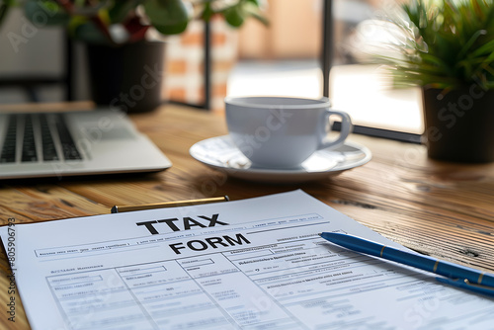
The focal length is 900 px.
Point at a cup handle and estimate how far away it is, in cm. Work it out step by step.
Location: (343, 129)
Edge pixels: (328, 147), (343, 112)
Apparent size = √((343 − 328)² + (147 − 112)²) = 38 px
True size ≈ 3.4 cm
Distance = focal length × true size / apparent size = 900 × 3.4 / 38 = 80.5 cm
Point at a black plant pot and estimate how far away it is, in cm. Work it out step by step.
Location: (126, 75)
Edge pixels: (89, 69), (162, 80)
Apparent size = √((162 − 89)² + (80 − 69)²) = 74 px
True size ≈ 9.3 cm
Distance = focal length × true size / apparent size = 900 × 9.3 / 74 = 113.1 cm
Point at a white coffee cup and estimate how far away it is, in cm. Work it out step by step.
Location: (283, 128)
Edge pixels: (228, 126), (351, 130)
Apparent size = √((351 − 228)² + (130 − 126)²) = 123 px
True size ≈ 10.4 cm
Distance = focal length × true size / apparent size = 900 × 10.4 / 123 = 76.1 cm
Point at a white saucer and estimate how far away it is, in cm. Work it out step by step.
Location: (307, 169)
Edge pixels: (191, 155), (365, 163)
Apparent size = √((365 − 191)² + (163 − 155)²) = 174 px
True size ≈ 15.6 cm
Distance = focal length × true size / apparent size = 900 × 15.6 / 174 = 80.7 cm
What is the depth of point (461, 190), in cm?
77.5
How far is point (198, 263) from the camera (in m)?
0.60
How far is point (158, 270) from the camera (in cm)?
58.7
